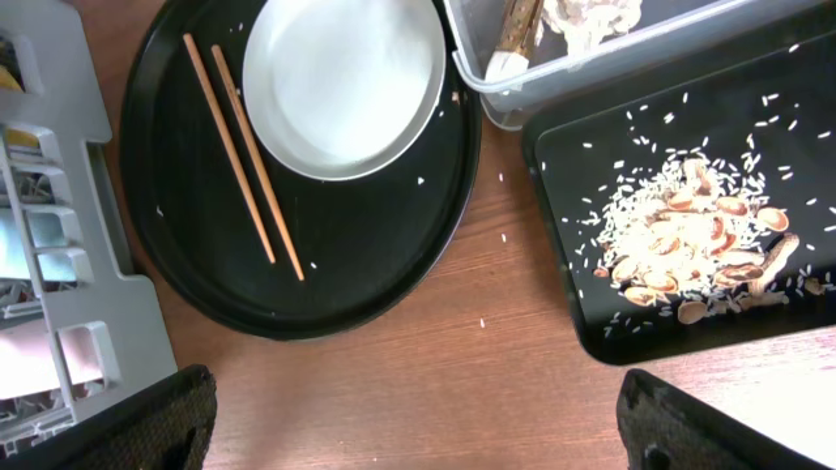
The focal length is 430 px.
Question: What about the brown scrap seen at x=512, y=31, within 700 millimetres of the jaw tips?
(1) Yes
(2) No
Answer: 1

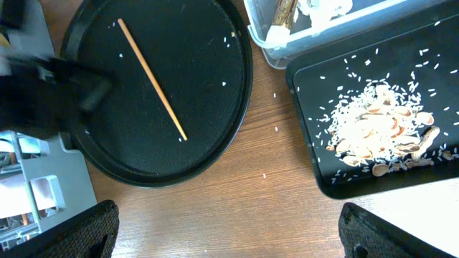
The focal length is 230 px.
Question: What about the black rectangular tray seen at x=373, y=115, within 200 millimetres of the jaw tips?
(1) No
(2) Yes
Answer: 1

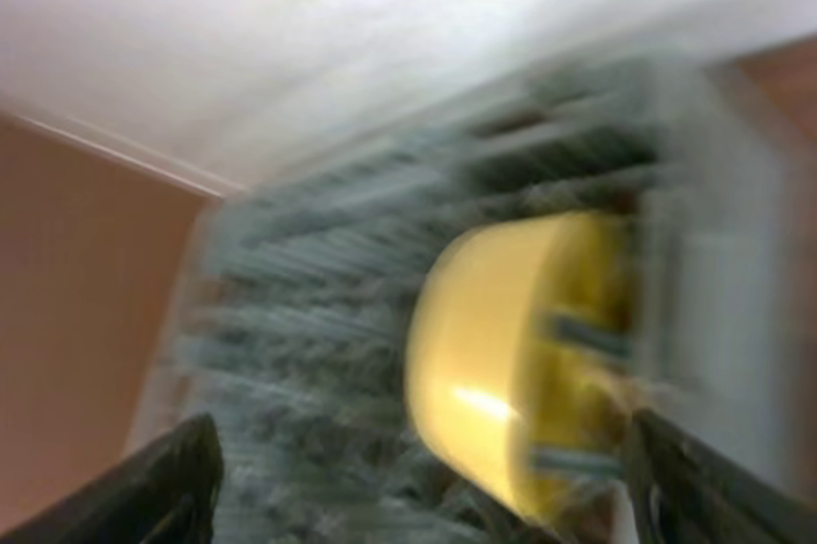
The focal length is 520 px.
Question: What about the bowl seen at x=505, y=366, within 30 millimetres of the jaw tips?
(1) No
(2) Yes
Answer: 1

